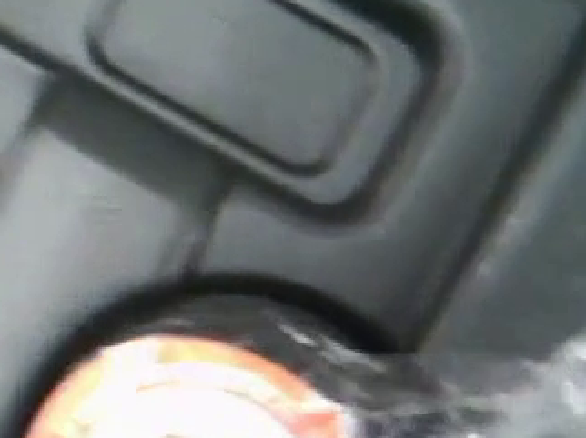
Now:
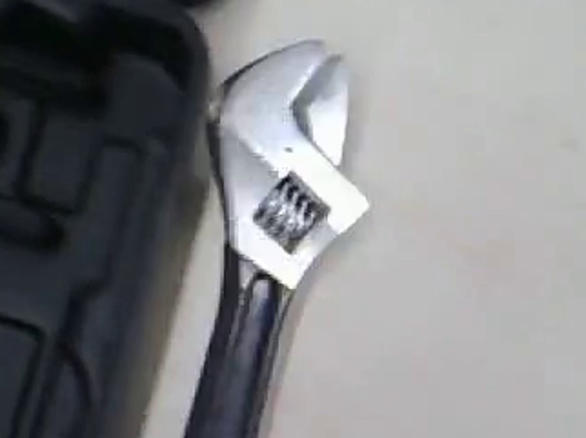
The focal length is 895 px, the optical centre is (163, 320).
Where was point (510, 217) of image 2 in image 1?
out of view
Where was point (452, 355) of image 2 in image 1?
out of view
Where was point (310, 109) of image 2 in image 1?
out of view
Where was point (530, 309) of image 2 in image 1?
out of view
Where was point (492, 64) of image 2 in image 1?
out of view
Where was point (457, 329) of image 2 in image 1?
out of view
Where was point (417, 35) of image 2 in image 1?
out of view
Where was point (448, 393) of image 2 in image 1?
out of view
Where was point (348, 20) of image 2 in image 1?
out of view
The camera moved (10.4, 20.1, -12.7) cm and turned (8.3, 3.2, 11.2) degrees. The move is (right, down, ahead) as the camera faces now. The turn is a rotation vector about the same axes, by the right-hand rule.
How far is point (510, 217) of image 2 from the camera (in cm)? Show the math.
Match in image 1: out of view, so can't triangulate
Estimated depth ≈ 26.0 cm
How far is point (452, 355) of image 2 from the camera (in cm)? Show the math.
Match in image 1: out of view, so can't triangulate
Estimated depth ≈ 25.8 cm
